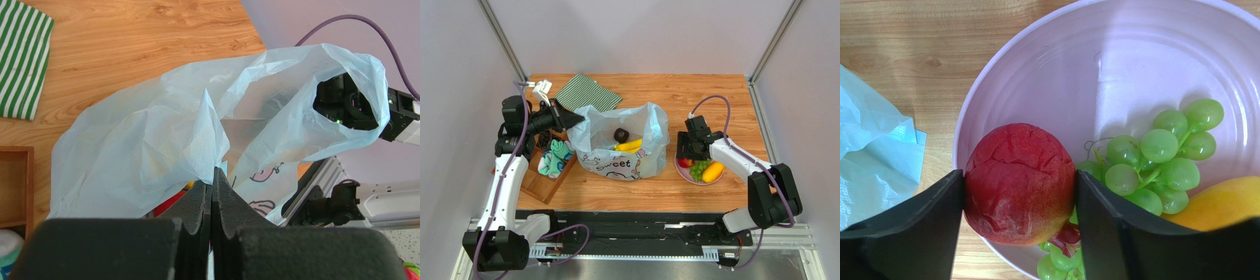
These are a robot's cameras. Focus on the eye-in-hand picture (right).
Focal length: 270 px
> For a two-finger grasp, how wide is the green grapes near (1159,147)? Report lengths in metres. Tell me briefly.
Looks like 0.019 m.
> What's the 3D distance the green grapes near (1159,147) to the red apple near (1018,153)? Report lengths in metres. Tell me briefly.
Best guess: 0.078 m.
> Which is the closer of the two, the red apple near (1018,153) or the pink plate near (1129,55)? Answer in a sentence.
The closer one is the red apple.
